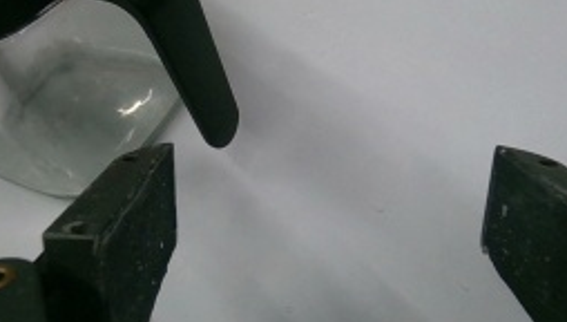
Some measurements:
Out of the spot at <130, 260> and the spot at <445, 249>, closest to the camera is the spot at <130, 260>.
The actual distance between the spot at <519, 253> and the spot at <298, 191> is close to 7.9 centimetres.
By my estimate, the spot at <77, 316> is 6.6 centimetres from the camera.
The distance separating the spot at <445, 249> and the spot at <376, 191> is roughly 2.7 centimetres.
Between the spot at <398, 164> and the spot at <519, 253>, the nearer to the camera turns out to be the spot at <519, 253>.
Looking through the camera, the spot at <376, 191> is about 15.3 centimetres away.
Along the camera's viewing axis, the spot at <298, 191> is 15.6 centimetres out.
